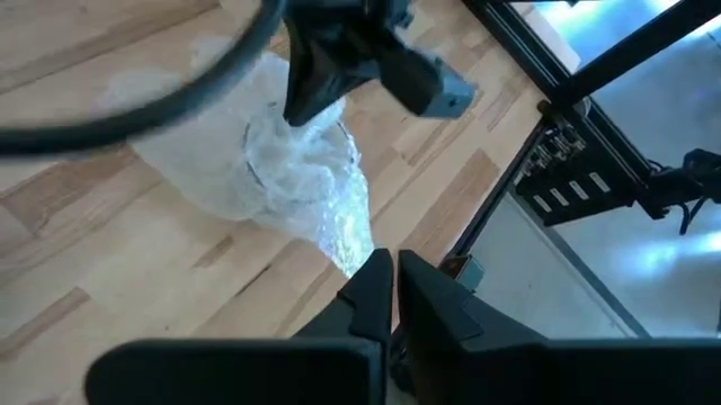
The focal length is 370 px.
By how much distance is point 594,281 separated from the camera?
5.472 feet

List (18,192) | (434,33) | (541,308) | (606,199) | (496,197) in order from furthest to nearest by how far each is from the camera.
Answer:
(541,308)
(606,199)
(434,33)
(496,197)
(18,192)

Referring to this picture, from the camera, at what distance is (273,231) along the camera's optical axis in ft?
1.160

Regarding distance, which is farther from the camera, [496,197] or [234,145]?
[496,197]

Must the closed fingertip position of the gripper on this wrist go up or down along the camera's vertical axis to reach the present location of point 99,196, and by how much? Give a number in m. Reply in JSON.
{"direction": "up", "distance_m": 0.027}

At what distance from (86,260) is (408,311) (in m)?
0.301

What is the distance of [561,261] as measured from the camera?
5.328 ft

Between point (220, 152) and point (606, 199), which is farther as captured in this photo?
point (606, 199)

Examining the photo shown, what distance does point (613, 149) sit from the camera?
62.3 cm

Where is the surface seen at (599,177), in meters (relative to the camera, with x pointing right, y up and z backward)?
(0.420, 0.051, -0.642)

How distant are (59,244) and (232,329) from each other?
14.8 centimetres

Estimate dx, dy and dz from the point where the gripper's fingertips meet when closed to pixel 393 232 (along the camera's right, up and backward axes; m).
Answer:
(0.024, -0.011, -0.301)

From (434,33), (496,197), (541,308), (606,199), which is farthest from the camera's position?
(541,308)

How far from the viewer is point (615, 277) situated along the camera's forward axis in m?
1.741

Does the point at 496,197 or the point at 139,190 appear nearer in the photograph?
the point at 139,190

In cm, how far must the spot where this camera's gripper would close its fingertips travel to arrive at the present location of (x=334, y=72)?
15.2

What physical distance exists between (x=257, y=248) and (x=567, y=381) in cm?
33.0

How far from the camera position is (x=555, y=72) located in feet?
2.044

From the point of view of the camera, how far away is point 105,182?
0.305 m

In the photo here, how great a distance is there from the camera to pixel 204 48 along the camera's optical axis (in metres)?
0.384

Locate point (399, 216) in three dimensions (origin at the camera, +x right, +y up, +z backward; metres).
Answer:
(0.041, -0.012, -0.421)

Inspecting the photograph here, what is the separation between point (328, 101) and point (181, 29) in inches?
9.32

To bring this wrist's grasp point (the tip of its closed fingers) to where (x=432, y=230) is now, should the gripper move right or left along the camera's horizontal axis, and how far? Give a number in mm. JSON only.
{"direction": "right", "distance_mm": 71}

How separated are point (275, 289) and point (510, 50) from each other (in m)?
0.552

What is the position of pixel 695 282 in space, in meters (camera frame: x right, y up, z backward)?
(1.849, -0.429, -2.009)

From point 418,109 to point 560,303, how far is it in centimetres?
165.1

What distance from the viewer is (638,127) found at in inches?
87.37
